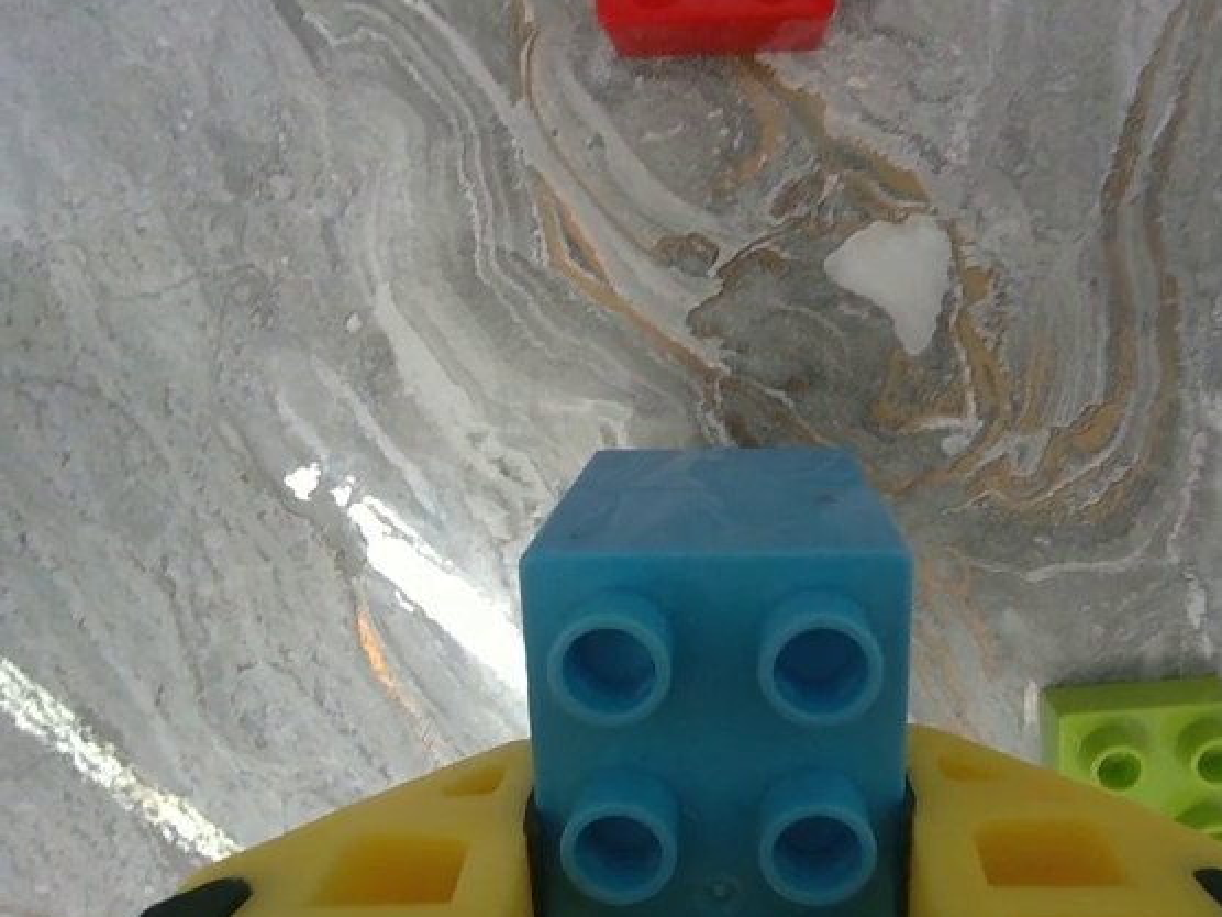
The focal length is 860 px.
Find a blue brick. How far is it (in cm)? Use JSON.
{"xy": [719, 594], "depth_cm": 6.9}
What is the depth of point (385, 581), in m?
0.152
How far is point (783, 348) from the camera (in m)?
0.140
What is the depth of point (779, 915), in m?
0.075
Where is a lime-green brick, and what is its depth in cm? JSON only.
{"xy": [1165, 744], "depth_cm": 14.2}
